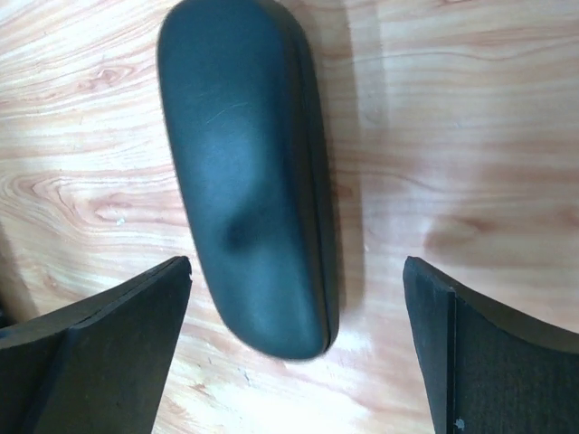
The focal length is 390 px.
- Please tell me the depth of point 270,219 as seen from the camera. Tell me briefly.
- The camera sees point 270,219 at a depth of 14.9 centimetres.
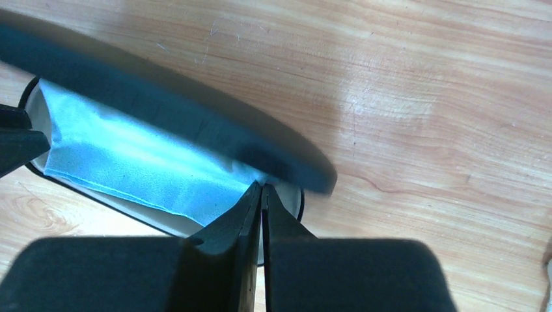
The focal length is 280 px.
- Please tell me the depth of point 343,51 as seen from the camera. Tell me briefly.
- The camera sees point 343,51 at a depth of 13.3 centimetres.
